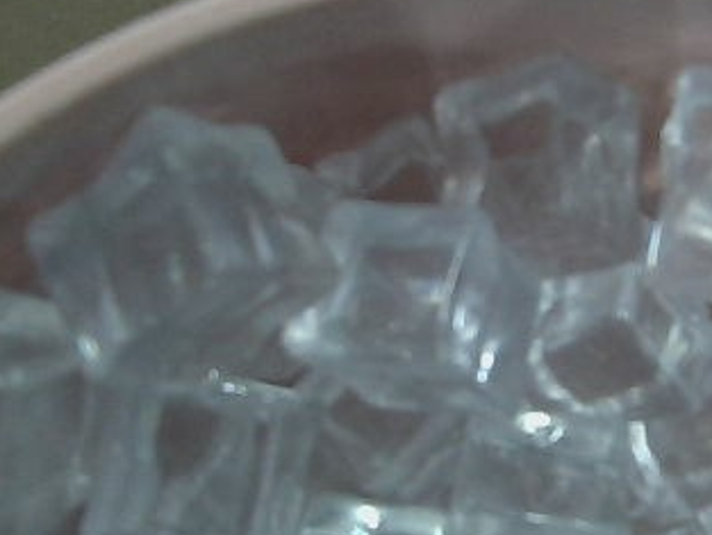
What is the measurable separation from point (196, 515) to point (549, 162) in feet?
0.205

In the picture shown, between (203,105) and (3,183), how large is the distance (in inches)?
0.84

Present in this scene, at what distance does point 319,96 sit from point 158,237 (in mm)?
25

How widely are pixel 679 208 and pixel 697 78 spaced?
0.016 m

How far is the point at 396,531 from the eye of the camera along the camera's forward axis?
140mm

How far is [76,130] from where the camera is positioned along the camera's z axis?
0.101 metres

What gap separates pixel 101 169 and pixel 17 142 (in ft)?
0.053

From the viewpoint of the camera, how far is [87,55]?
0.095 meters

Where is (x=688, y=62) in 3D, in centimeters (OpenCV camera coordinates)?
(3.9, -2.4, 12.2)

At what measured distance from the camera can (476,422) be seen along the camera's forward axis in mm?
137

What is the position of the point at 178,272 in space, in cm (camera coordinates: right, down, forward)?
(-1.9, 0.1, 11.4)

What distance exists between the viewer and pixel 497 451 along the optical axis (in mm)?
139

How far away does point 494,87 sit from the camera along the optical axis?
0.444ft

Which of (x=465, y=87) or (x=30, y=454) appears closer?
(x=30, y=454)

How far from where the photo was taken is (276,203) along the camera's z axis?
0.118 metres

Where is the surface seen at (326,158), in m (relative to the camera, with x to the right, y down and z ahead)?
(-0.004, -0.015, 0.143)

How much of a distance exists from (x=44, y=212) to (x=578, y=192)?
64 millimetres

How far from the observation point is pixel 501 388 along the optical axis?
13.5cm

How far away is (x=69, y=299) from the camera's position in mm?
115

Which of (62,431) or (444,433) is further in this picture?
(444,433)

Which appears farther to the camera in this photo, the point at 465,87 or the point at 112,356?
the point at 465,87
